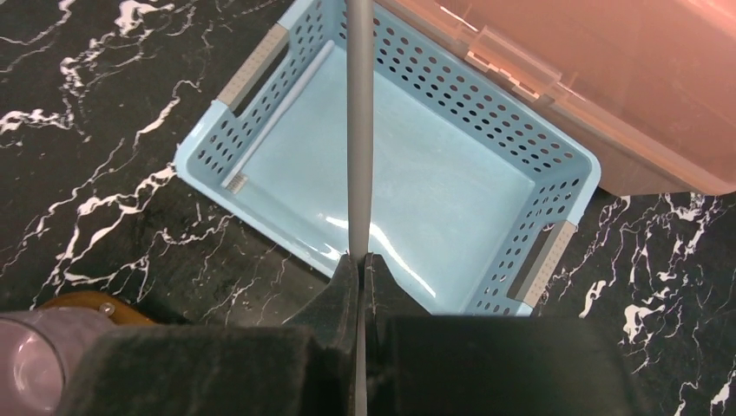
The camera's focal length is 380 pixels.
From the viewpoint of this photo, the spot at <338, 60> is 388 mm away.
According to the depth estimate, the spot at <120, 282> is 338 mm from the camera.
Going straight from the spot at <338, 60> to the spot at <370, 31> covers 283 mm.
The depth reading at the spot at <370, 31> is 124 mm.
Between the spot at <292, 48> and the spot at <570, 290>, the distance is 366 mm.
